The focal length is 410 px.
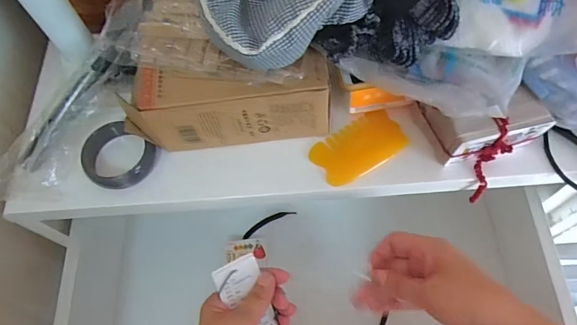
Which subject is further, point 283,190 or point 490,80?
point 283,190

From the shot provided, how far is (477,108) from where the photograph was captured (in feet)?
1.08

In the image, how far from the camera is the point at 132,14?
35.0 cm

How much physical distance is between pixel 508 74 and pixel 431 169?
11.2 cm

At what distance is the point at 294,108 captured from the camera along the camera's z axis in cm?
37.2

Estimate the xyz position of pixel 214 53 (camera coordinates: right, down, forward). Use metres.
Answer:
(-0.061, -0.090, 0.348)

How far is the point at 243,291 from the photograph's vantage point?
1.229 ft

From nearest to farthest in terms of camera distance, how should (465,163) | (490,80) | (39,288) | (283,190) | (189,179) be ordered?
(490,80) < (465,163) < (189,179) < (283,190) < (39,288)

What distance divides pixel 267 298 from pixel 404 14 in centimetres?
26.4

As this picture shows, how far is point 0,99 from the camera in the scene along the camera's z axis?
0.46 m

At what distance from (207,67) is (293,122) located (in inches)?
3.63

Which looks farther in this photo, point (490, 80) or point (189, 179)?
point (189, 179)

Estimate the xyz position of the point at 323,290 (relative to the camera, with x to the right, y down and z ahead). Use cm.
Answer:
(4.7, 17.1, 54.7)

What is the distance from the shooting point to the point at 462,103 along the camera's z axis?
333 mm

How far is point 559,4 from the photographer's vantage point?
302mm

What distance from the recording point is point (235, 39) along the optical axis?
29.8cm

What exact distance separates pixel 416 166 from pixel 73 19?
0.35 meters

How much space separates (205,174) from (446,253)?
0.30 metres

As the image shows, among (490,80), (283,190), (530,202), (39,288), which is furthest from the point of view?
(39,288)

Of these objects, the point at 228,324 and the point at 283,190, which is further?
the point at 283,190

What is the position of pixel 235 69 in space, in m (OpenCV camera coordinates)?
(-0.045, -0.078, 0.354)

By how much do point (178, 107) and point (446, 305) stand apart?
10.68 inches

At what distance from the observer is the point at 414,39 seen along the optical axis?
12.68 inches
